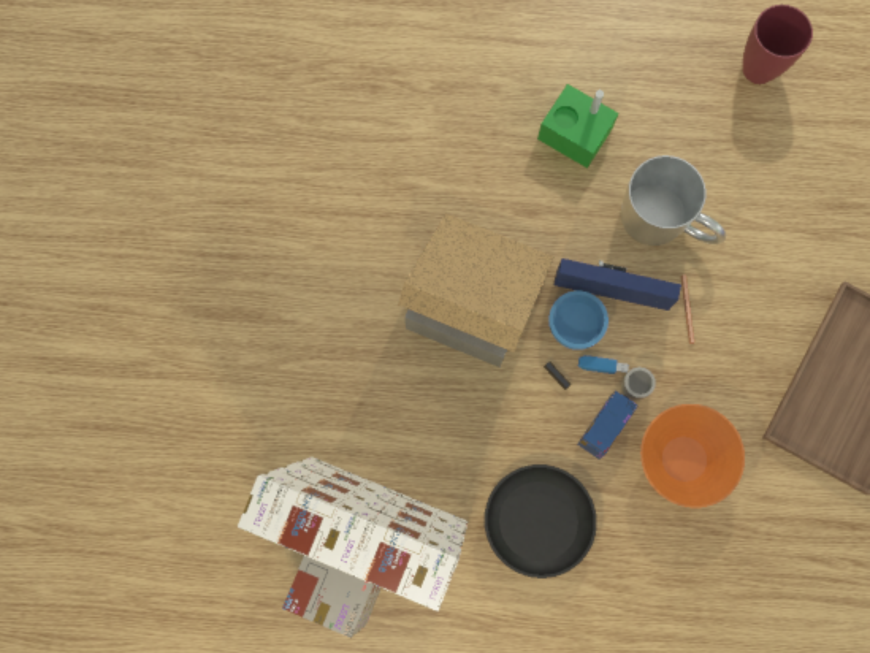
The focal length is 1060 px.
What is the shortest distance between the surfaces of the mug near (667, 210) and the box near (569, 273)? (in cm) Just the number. 4.4
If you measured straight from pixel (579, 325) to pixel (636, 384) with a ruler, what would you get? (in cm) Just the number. 8.1
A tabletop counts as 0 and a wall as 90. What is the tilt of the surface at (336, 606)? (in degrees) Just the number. 0
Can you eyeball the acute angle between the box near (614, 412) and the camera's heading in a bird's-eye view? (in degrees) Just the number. 33
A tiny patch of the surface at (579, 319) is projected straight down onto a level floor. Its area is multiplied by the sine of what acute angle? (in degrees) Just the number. 90
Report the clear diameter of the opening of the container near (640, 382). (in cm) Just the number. 2.4
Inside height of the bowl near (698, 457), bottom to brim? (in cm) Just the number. 3.3
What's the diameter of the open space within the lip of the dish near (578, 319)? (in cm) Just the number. 5.0
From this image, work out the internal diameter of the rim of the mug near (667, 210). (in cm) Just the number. 7.2
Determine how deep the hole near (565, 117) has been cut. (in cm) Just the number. 0.7
